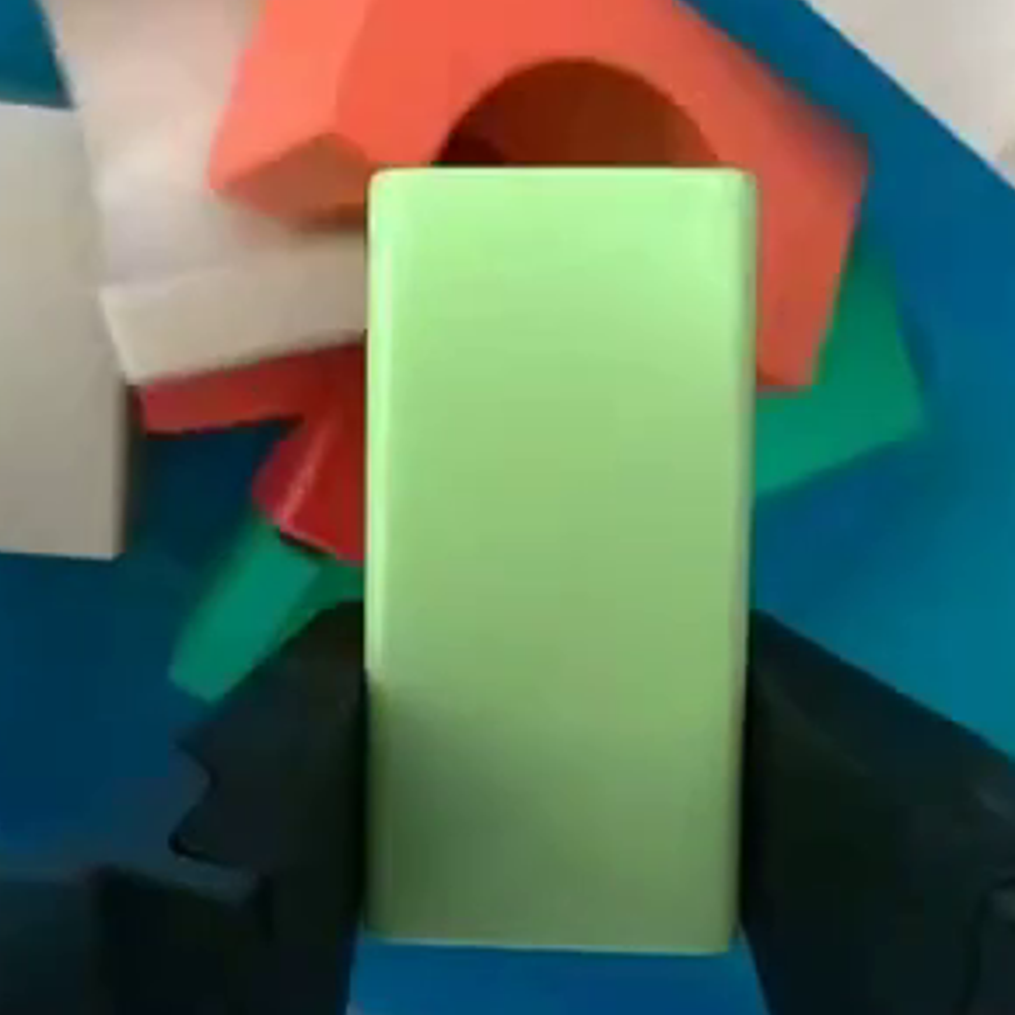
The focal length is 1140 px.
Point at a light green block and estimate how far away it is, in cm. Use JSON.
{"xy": [558, 278], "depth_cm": 8.4}
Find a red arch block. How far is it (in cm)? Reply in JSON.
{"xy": [467, 36], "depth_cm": 9.5}
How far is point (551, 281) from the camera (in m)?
0.084
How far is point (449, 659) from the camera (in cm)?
8.5
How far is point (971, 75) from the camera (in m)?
0.171
